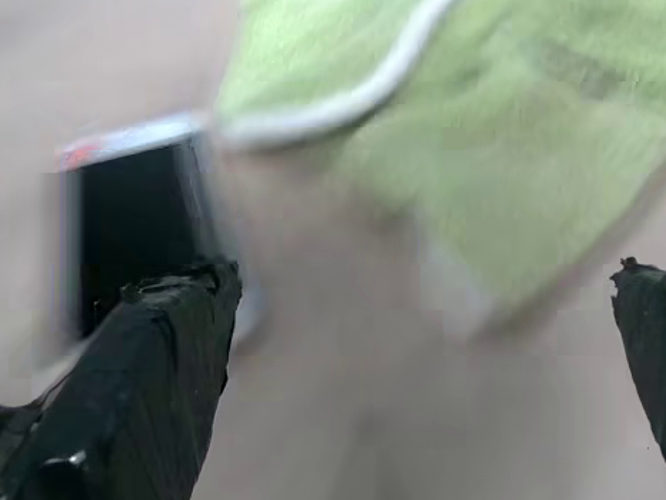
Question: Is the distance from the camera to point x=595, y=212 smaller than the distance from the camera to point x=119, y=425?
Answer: no

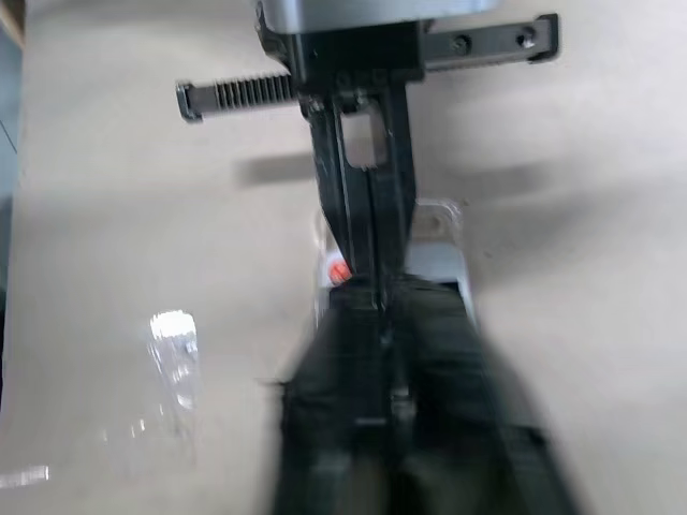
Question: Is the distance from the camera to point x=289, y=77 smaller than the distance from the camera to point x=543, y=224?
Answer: yes

